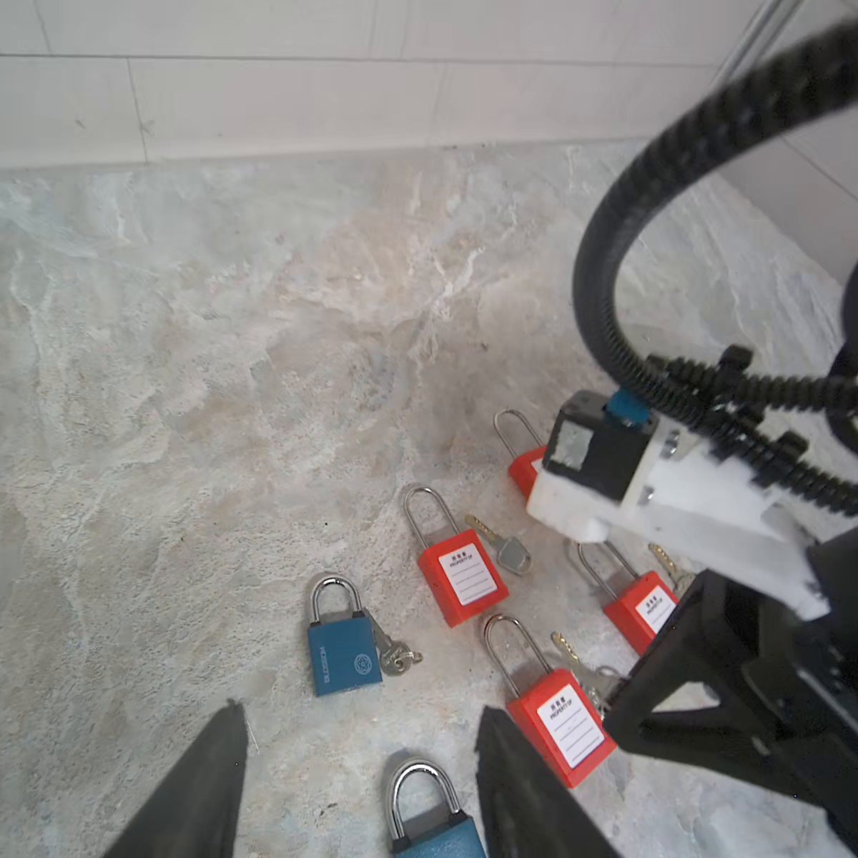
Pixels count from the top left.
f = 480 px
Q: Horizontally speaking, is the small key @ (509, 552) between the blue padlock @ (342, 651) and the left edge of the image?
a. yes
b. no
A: b
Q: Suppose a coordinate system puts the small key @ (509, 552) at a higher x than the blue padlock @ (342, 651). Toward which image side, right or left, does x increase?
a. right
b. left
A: a
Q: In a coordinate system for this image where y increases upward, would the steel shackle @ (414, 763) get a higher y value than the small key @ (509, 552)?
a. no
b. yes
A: a
